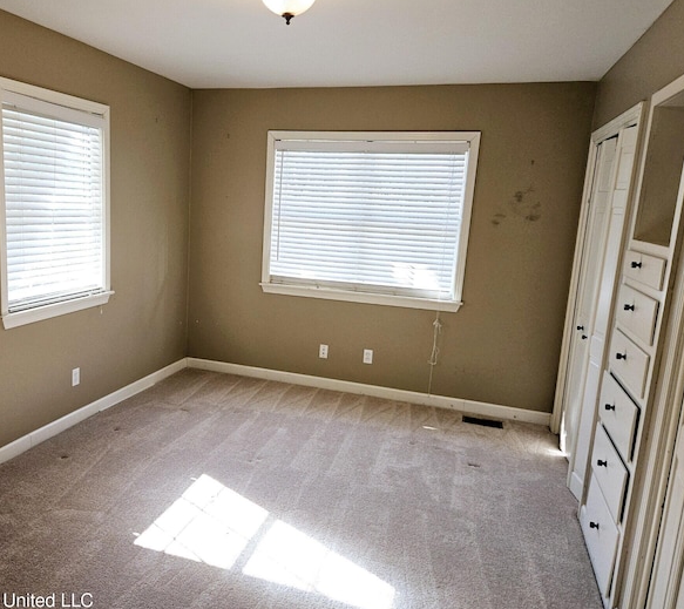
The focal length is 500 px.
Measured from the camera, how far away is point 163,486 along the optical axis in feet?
8.76

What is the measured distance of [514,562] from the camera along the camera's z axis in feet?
7.51

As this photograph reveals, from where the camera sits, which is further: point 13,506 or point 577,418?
point 577,418

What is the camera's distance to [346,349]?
4185 millimetres

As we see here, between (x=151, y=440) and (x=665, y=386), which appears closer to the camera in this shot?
(x=665, y=386)

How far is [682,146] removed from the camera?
6.97ft

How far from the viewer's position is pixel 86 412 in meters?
3.41

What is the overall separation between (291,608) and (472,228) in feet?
9.02

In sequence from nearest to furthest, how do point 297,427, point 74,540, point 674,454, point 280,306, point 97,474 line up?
1. point 674,454
2. point 74,540
3. point 97,474
4. point 297,427
5. point 280,306

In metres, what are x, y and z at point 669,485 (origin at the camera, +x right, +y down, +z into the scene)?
(1.05, 0.58, 1.63)

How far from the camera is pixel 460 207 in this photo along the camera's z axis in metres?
3.73

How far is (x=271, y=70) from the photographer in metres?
3.47

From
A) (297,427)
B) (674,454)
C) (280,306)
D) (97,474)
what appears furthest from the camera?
(280,306)

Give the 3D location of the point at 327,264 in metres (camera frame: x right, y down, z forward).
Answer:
(-0.12, -0.33, 4.13)

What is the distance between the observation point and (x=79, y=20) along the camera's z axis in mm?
2605

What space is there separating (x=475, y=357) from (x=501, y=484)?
3.76 ft

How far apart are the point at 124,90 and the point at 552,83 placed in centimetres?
295

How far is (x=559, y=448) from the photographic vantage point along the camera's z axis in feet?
11.3

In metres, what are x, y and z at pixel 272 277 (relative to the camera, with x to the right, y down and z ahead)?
(-0.59, -0.23, 4.26)

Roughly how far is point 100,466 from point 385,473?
164 centimetres

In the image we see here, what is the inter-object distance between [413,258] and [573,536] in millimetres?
2146

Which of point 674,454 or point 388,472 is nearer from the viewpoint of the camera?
point 674,454

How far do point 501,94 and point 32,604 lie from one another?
3839mm
